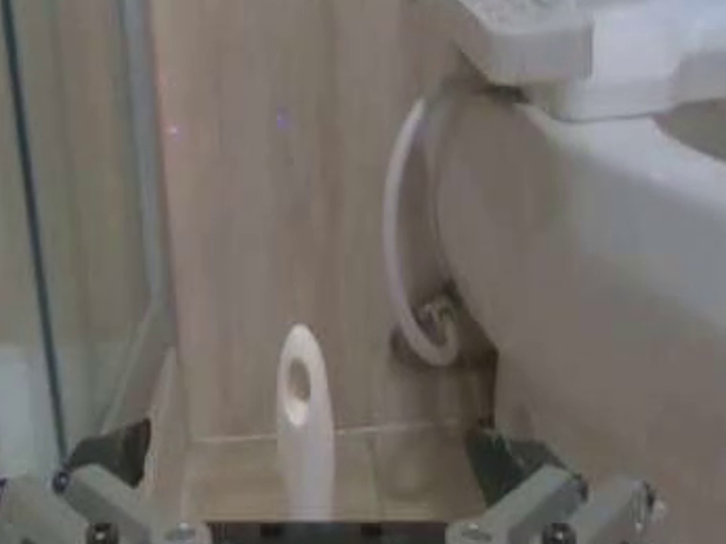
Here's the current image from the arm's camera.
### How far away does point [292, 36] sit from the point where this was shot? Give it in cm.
roughly 86.1 centimeters

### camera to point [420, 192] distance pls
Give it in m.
roughly 0.784 meters

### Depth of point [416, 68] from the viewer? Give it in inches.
roughly 35.3 inches

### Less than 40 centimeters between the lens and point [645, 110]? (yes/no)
no

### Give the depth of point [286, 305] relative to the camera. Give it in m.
roughly 0.932 meters

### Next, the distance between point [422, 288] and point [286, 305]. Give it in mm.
roughly 200 millimeters

